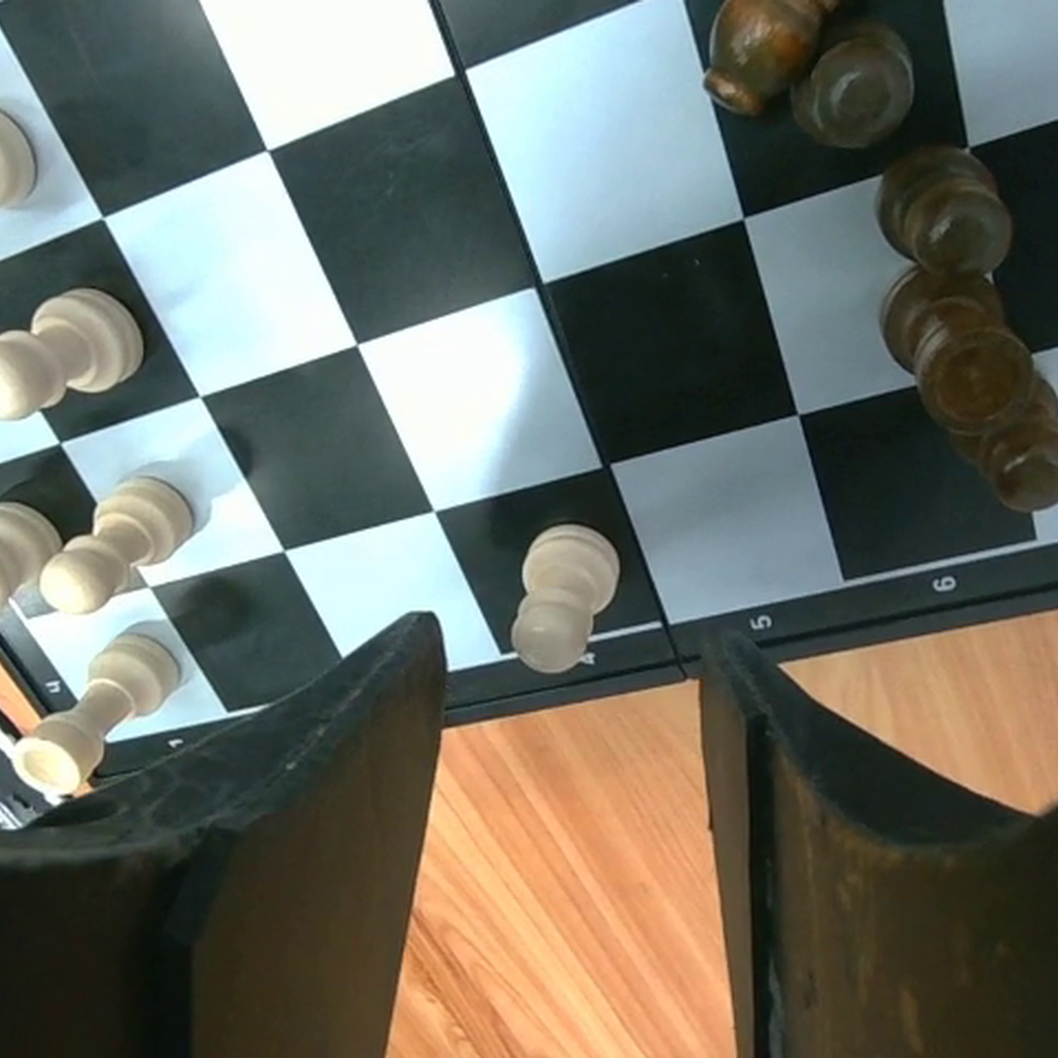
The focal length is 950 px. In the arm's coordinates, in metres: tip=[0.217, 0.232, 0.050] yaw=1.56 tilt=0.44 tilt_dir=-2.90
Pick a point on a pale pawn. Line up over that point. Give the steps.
Pale pawn: pixel (563, 591)
Spot straight below the gripper: (567, 638)
Error right in the image ≈ -0.003 m
Error up in the image ≈ 0.003 m
Image right, in the arm's axes = (cos(yaw), sin(yaw)) = (cos(1.56), sin(1.56)) = (0.011, 1.000)
Image up, in the arm's axes = (-sin(yaw), cos(yaw)) = (-1.000, 0.011)
Move = error right * image right + error up * image up = -0.003 * (0.011, 1.000) + 0.003 * (-1.000, 0.011) = (-0.003, -0.003) m
Target = tip + move = (0.217, 0.232) + (-0.003, -0.003) = (0.214, 0.229) m
Distance to move = sqrt((-0.003)^2 + (-0.003)^2) = 0.004 m
Lined up already (within 0.02 m)? 0.004 < 0.02, so yes
